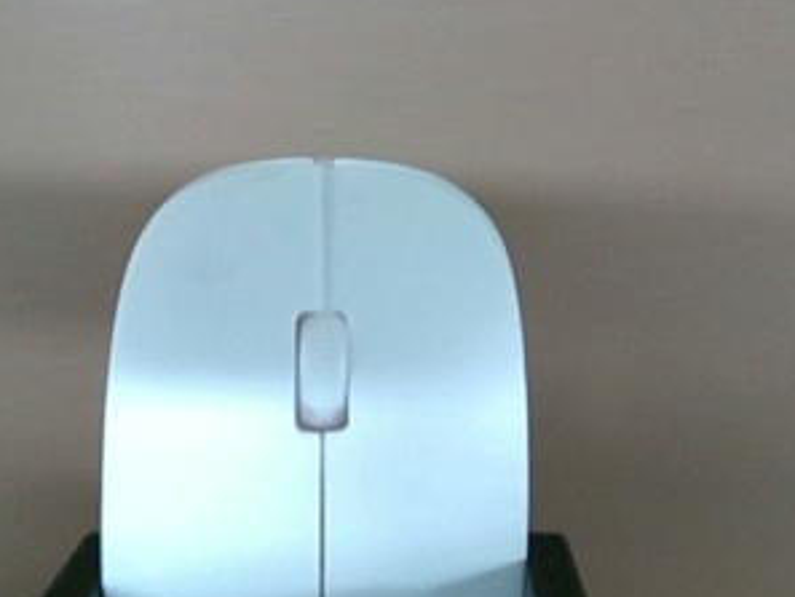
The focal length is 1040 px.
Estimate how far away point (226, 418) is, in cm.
13.8
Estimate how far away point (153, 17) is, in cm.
21.3
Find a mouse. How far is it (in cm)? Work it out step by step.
Pixel: (314, 488)
Endpoints: (103, 491), (525, 491)
Apparent size = 525 − 103 = 422 px
Real size ≈ 5.7 cm
Distance from the camera = focal length × real size ÷ apparent size = 1040 × 5.7 ÷ 422 = 14.0 cm
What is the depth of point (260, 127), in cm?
21.7
